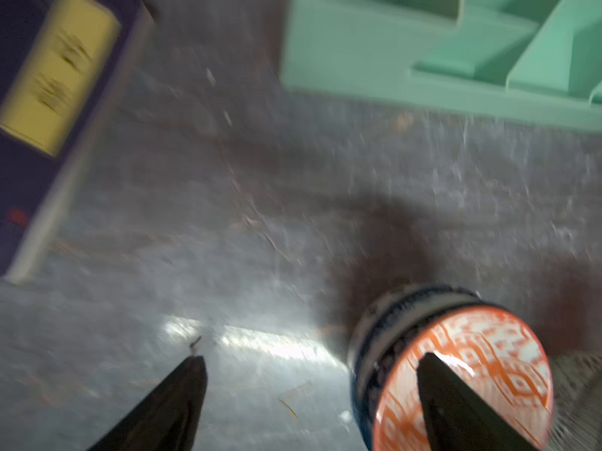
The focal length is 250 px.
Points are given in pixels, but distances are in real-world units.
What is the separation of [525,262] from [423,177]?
0.447ft

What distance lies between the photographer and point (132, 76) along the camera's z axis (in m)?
0.181

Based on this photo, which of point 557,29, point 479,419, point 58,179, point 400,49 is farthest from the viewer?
point 557,29

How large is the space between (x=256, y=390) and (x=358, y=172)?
0.610ft

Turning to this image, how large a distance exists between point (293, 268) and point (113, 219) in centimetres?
13.3

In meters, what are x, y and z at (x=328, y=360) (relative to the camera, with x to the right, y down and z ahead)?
(0.023, 0.107, 0.214)

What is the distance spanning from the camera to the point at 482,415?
0.210 ft

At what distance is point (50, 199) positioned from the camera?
0.168 metres

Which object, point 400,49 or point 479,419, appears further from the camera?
point 400,49

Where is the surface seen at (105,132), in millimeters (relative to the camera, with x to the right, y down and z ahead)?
(-135, -60, 180)

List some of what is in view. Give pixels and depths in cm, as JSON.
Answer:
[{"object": "dark blue book", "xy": [10, 136], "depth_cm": 16.3}, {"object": "orange-red geometric bowl", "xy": [471, 362], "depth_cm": 14.2}, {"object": "blue-white bowl", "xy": [382, 324], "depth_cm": 15.0}]

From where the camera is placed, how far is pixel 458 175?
0.734 ft

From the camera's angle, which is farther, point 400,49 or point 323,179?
point 323,179

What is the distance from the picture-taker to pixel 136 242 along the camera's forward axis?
0.188 metres

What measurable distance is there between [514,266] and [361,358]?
0.196 m

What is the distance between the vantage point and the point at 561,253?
0.247m

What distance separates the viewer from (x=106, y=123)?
178mm

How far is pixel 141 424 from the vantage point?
0.066 m
